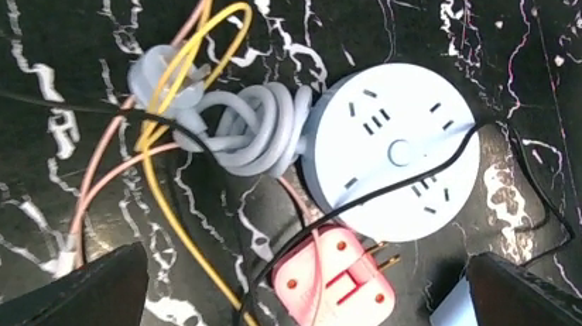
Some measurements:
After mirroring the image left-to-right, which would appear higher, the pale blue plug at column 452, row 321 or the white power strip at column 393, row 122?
The white power strip.
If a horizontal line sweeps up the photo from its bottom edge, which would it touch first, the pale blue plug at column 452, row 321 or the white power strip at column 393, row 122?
The pale blue plug.
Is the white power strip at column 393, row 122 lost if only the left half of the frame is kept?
Yes.
